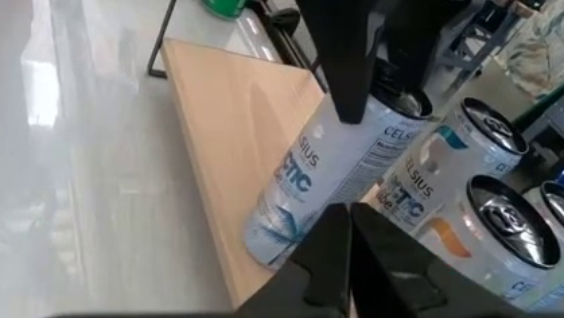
[request] Would you say the surface at (x=61, y=127) is behind the surface at (x=224, y=97), depth-wise, from the camera's view?
[reply] no
[request] Are the camera and the surface at (x=30, y=84) separated by more than 16 centimetres?
[reply] yes
[request] What's the range from the camera to the surface at (x=469, y=100)? No need to be exact. Spell it out.
[reply] twenty-nine centimetres
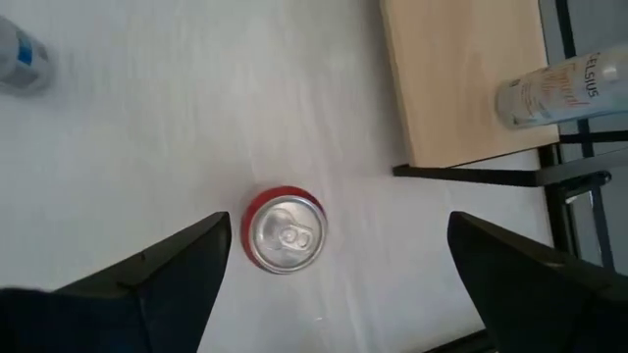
[request] Would you say the surface at (x=496, y=331) is behind the surface at (x=246, y=18), depth-wise, from the camera's view?
[reply] no
[request] Are the camera and the surface at (x=515, y=225) separated by more than 55 centimetres?
[reply] no
[request] What's the range from the camera to the surface at (x=465, y=240)? No need to be exact. Spell it out.
[reply] ten centimetres
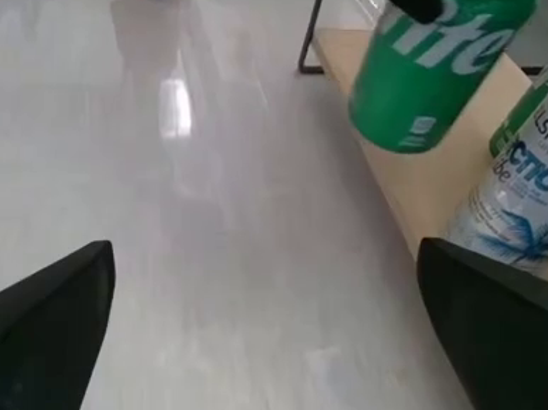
[request] Would you say the surface at (x=145, y=323) is behind the surface at (x=166, y=45), depth-wise, from the camera's view?
[reply] no
[request] Are the camera and the surface at (x=292, y=267) separated by more than 70 centimetres?
[reply] no
[request] What's the range from the camera to the surface at (x=96, y=26)? No need to be exact. Spell it out.
[reply] forty-six centimetres
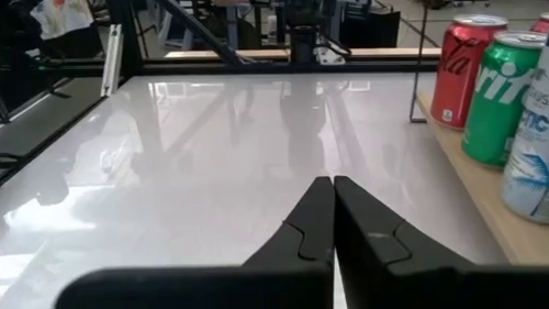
[request] Would you say the surface at (x=535, y=172) is behind the surface at (x=11, y=150), depth-wise, from the camera's view?
[reply] no
[request] Are the camera and the surface at (x=434, y=70) separated by more than 100 centimetres?
[reply] no
[request] What's the range from the camera to the surface at (x=169, y=55)? No need to be exact. Spell it out.
[reply] eighty-seven centimetres
